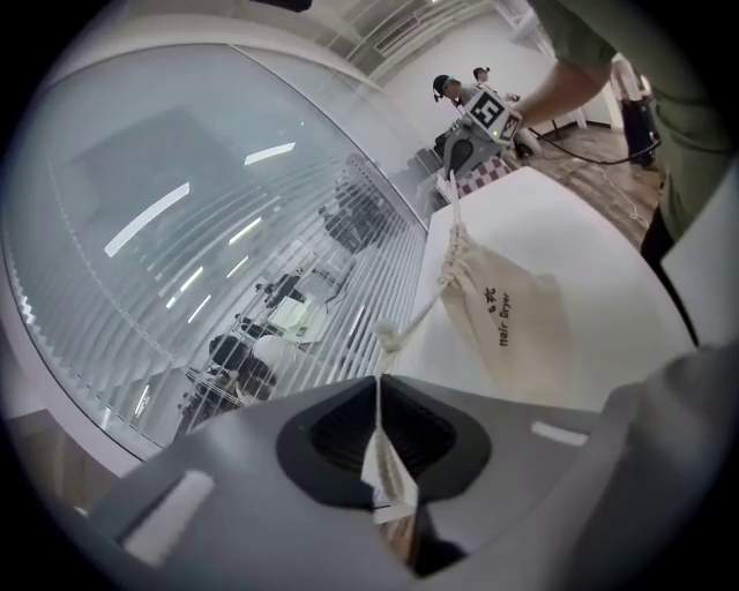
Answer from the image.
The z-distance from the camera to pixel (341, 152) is 23.1 in.
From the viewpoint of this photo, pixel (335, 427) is 2.7 in away.
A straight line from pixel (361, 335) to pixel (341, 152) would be 27.6 in long.
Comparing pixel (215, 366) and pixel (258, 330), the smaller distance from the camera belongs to pixel (215, 366).
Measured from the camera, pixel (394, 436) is 3.6 in away.
